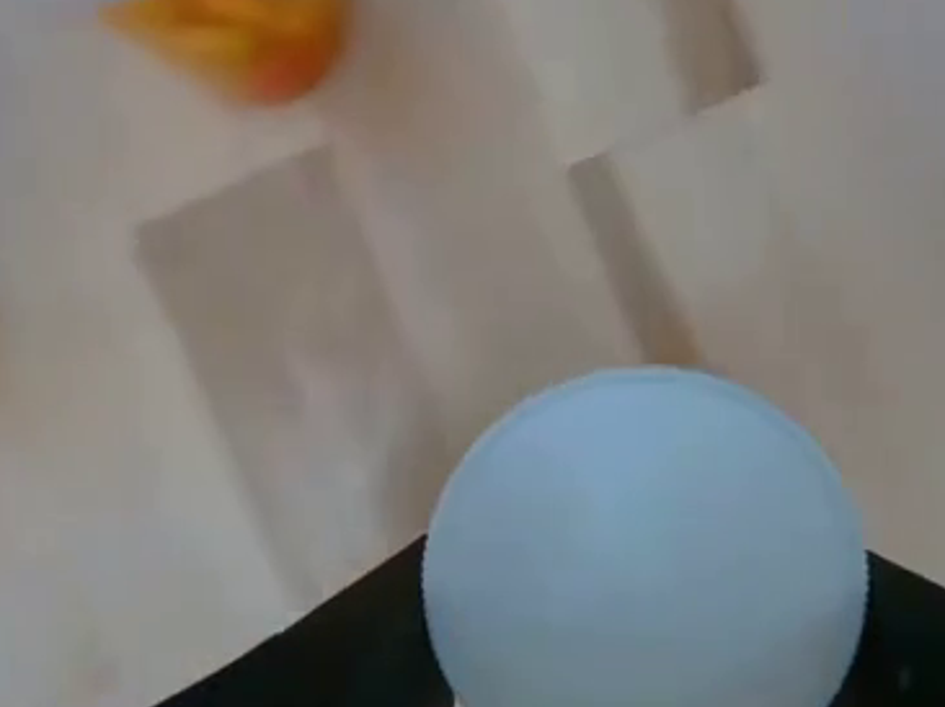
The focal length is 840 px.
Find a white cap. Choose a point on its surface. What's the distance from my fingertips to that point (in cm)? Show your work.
Where the fingertips would meet: pixel (636, 569), depth ≈ 11.0 cm
White cap: pixel (646, 571), depth ≈ 8.7 cm
Ahead = object depth − fingertip depth = 8.7 − 11.0 = -2.3 cm
Right of the fingertips ≈ -0.1 cm
Down from the fingertips ≈ -0.4 cm
Distance = √(ahead² + right² + down²) = √((-2.3)² + (-0.1)² + (-0.4)²) = 2.3 cm
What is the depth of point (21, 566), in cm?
18.5
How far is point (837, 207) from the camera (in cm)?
16.9
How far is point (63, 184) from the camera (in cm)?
17.8
